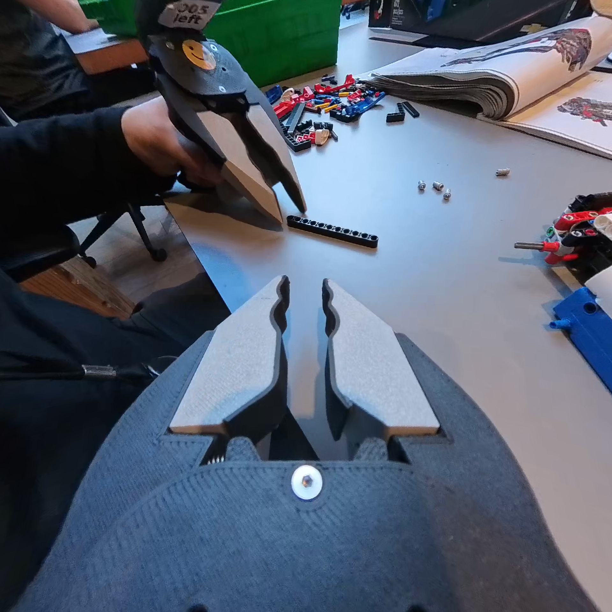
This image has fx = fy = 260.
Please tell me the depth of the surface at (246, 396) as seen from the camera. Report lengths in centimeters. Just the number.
7.1
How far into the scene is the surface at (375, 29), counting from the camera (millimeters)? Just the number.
643
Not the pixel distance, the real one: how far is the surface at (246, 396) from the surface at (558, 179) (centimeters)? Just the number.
32.7
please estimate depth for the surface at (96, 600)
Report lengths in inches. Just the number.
1.5
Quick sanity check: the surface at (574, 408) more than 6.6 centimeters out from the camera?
Yes
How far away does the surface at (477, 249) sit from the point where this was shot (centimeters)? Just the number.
19.9
